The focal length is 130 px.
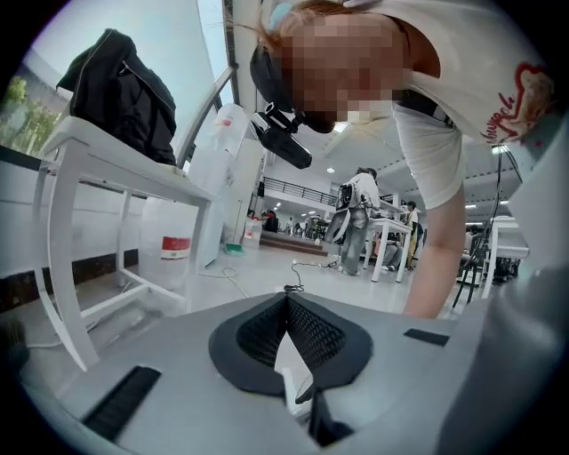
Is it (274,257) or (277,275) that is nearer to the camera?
(277,275)

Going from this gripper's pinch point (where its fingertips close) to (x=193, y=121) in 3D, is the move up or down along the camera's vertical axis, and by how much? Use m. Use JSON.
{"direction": "up", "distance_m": 1.228}

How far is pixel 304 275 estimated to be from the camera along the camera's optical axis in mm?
1243

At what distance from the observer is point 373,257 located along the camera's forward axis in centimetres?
337.9

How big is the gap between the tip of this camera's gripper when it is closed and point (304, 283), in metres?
0.973

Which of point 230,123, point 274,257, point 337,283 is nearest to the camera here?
point 230,123

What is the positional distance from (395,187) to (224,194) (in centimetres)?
599.6

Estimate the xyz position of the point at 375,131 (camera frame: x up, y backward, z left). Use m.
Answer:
(2.140, -2.292, -2.015)

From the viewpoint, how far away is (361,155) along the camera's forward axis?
131.25 inches

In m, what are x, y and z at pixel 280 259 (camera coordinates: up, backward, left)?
(-0.449, -1.794, 0.071)

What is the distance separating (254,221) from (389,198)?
285.72 inches

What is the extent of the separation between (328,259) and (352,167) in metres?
3.436

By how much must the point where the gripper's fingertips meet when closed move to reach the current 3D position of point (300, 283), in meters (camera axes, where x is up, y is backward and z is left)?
(-0.394, -0.873, -0.110)

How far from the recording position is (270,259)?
1.640 meters

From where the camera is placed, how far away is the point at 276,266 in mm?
1353

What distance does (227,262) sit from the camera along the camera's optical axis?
1.095 metres

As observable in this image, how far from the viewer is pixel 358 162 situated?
3712mm

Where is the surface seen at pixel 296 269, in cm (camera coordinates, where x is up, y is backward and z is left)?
(-46.8, -139.5, -11.6)

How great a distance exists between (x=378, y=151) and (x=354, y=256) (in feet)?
10.647

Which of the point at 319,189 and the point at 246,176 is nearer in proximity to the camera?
the point at 246,176

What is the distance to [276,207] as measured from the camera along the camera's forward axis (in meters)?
6.928

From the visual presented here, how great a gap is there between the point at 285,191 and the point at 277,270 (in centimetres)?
611.6

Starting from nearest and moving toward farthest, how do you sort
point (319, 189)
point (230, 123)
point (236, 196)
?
point (230, 123), point (236, 196), point (319, 189)

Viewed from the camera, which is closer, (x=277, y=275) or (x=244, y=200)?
(x=277, y=275)

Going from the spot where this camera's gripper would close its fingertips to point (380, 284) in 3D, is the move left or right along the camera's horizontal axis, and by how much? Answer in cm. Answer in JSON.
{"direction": "right", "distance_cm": 105.2}

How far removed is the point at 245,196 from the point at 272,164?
5.768 meters

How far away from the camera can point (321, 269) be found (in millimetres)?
1595
